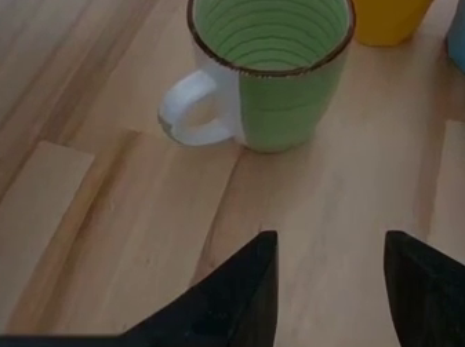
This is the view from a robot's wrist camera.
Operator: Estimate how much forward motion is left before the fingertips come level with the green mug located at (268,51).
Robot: ~7.9 in
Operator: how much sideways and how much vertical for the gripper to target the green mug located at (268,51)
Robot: left 1.1 in and up 1.3 in
